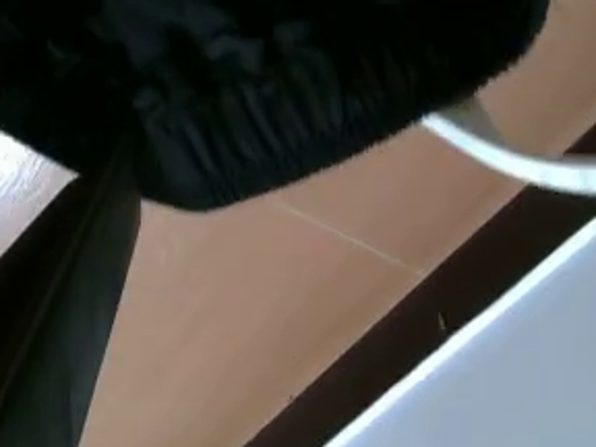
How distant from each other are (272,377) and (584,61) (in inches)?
20.81

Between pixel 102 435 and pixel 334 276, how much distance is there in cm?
38.9

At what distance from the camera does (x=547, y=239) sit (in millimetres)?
731

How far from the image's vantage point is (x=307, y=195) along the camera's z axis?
70.8 cm

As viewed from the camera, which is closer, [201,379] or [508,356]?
[508,356]

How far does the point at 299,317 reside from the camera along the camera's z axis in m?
0.813

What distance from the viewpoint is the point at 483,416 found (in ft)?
2.399

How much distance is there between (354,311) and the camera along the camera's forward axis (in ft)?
2.713

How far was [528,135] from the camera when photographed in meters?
0.691

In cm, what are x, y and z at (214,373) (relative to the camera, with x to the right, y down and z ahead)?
(-10.1, 18.5, 84.7)

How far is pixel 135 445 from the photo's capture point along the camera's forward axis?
3.023ft

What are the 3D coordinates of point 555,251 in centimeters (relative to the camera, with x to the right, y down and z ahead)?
(28.0, 3.0, 71.3)

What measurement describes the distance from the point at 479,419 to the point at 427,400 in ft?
0.219

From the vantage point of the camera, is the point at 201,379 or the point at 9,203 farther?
the point at 201,379

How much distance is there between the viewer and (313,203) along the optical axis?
71.2cm

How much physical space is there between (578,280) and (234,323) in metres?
0.389

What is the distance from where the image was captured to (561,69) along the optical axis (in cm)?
64.9

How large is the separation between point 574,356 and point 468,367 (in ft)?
0.438

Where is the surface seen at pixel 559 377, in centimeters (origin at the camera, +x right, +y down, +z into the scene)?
(26.8, 15.7, 67.4)

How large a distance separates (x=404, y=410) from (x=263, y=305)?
21.1 cm
